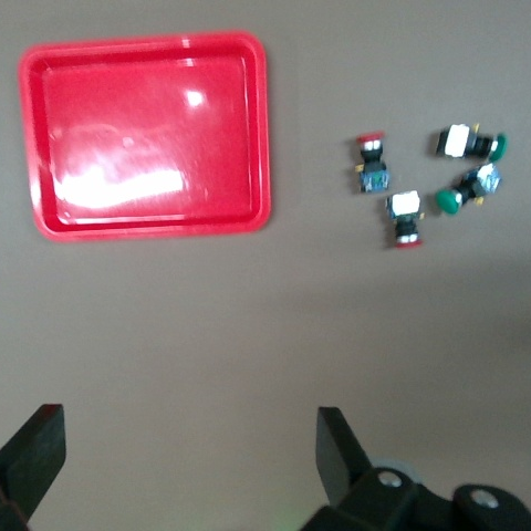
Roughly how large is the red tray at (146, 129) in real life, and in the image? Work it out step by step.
True size: about 33.1 cm
Edge pixels: (26, 144), (267, 130)
Apparent size = sqrt((267 - 26)^2 + (144 - 130)^2) = 241 px
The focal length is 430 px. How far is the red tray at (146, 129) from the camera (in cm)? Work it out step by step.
Depth = focal length * true size / apparent size = 430 * 33.1 / 241 = 59.1 cm
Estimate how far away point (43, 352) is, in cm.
66.4
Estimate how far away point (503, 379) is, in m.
0.650
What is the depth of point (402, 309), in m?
0.638
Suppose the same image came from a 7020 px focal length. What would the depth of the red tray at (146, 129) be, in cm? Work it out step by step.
Depth = focal length * true size / apparent size = 7020 * 33.1 / 241 = 964.2 cm
